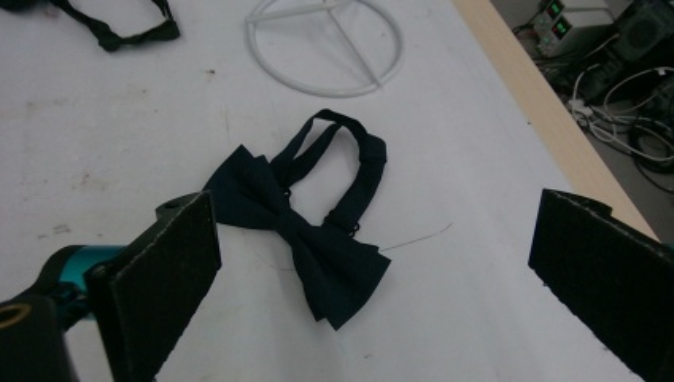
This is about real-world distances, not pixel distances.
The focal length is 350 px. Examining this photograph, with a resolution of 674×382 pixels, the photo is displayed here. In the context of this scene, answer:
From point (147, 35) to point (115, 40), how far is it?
0.02 metres

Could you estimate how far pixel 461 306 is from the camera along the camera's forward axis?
0.686 feet

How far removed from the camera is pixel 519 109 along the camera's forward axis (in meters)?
0.30

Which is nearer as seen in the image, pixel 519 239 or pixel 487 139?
pixel 519 239

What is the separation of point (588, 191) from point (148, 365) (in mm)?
329

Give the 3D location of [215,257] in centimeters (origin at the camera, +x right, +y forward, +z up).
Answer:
(-3.2, 9.0, -1.7)

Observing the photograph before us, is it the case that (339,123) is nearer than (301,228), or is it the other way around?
(301,228)

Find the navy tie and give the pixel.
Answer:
[307,234]

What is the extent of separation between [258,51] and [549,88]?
283 millimetres

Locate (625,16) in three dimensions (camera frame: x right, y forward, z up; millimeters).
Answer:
(957, 1140, 576)

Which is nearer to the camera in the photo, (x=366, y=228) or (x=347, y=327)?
(x=347, y=327)

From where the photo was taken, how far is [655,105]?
1236 millimetres

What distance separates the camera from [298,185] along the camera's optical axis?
23.1 centimetres

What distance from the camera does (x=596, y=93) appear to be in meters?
1.22

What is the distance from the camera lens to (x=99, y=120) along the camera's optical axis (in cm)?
23.2

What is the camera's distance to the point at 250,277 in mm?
199

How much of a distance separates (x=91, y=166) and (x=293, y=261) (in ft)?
0.47

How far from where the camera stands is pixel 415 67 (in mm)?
300
